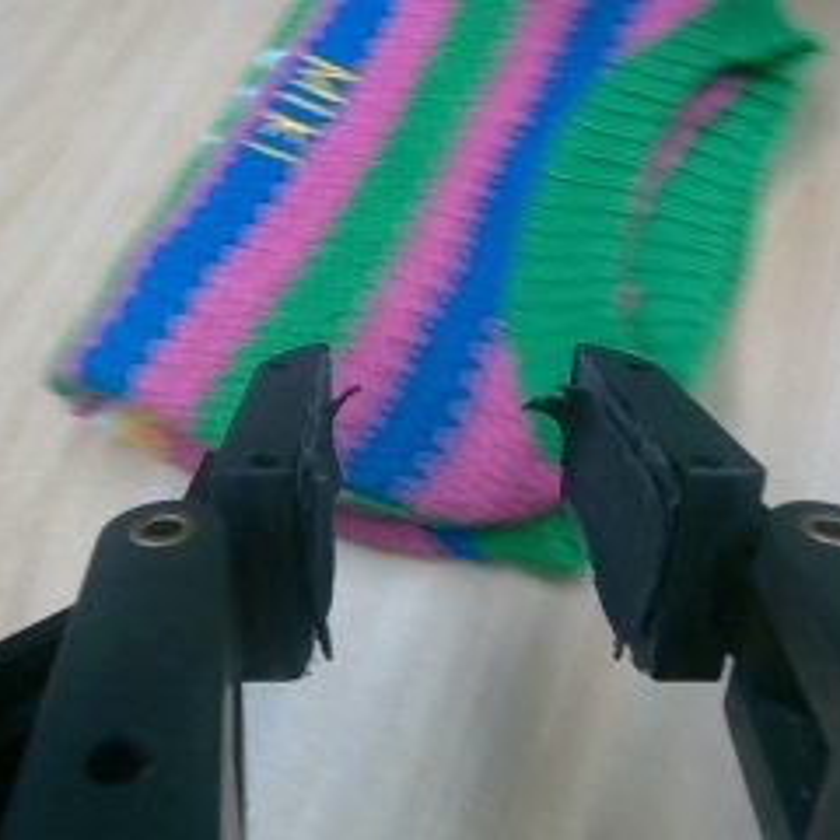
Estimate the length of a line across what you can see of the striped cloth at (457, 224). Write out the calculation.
Real size ≈ 12.1 cm
Endpoints: (242, 94), (697, 369)
Size in the image = √((697 − 242)² + (369 − 94)²) = 532 px
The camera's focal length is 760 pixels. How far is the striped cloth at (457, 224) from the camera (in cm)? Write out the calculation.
Distance = focal length × real size ÷ size in the image = 760 × 12.1 ÷ 532 = 17.3 cm
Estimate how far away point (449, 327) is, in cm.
15.2
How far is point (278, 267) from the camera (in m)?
0.158
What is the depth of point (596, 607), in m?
0.138
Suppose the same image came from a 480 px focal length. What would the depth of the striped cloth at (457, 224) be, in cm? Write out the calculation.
Distance = focal length × real size ÷ size in the image = 480 × 12.1 ÷ 532 = 10.9 cm
